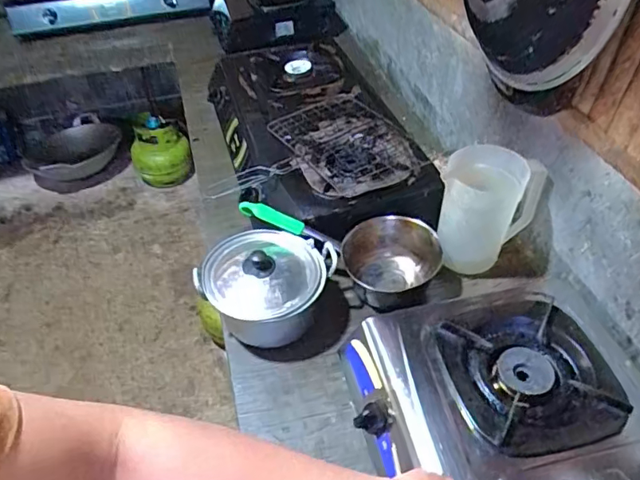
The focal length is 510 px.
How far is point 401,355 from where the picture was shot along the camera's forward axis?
2.442ft

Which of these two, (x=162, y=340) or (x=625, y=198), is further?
(x=162, y=340)

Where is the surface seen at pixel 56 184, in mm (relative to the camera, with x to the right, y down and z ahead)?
(-1177, -248, 2227)

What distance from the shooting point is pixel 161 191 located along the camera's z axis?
85.30 inches

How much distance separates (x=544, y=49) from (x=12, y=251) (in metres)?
1.974

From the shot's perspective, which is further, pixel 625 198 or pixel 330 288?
pixel 330 288

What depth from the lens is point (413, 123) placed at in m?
1.425

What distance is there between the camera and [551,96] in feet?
2.881

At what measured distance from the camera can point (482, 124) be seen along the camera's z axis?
1108 mm

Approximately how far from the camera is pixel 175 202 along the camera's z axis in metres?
2.121

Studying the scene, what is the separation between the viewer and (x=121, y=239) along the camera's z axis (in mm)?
1989

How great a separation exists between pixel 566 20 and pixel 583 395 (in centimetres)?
50.5

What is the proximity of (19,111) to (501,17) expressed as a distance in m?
2.266

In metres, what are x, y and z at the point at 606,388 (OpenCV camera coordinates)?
(0.382, 0.199, 0.708)

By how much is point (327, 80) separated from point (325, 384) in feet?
2.628

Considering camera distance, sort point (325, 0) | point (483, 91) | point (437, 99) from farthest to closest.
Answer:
point (325, 0) → point (437, 99) → point (483, 91)

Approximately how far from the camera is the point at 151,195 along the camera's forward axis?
219.5 centimetres

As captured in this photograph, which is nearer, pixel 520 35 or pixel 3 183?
pixel 520 35

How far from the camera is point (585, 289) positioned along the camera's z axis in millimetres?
901

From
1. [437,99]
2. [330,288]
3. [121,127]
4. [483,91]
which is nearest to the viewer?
[330,288]

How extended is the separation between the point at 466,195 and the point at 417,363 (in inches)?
12.32

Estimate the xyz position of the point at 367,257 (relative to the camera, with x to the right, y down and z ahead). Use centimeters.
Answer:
(9.2, 3.5, 101.1)

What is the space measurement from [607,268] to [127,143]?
6.196 ft
